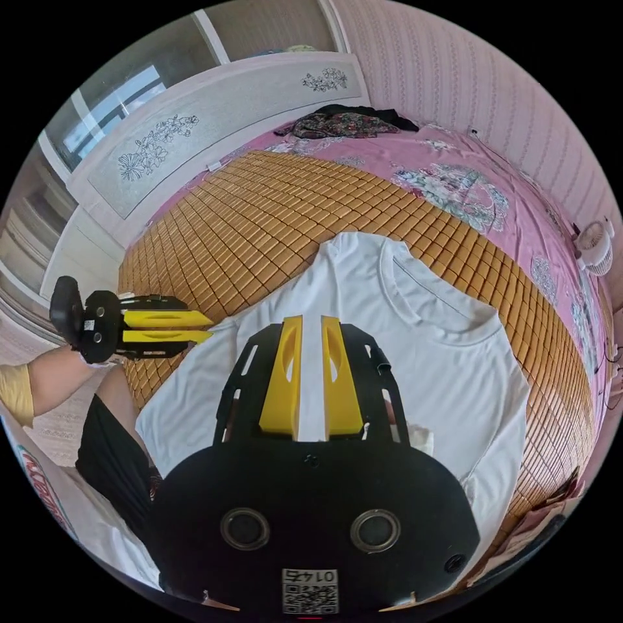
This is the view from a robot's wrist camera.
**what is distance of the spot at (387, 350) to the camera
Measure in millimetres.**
228 mm or so.

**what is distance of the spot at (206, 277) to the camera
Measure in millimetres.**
336 mm or so.

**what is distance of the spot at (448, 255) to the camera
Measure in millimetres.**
258 mm or so.

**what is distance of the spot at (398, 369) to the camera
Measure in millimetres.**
217 mm or so.

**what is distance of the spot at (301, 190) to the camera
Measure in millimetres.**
382 mm or so.

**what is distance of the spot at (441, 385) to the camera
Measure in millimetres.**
197 mm or so.

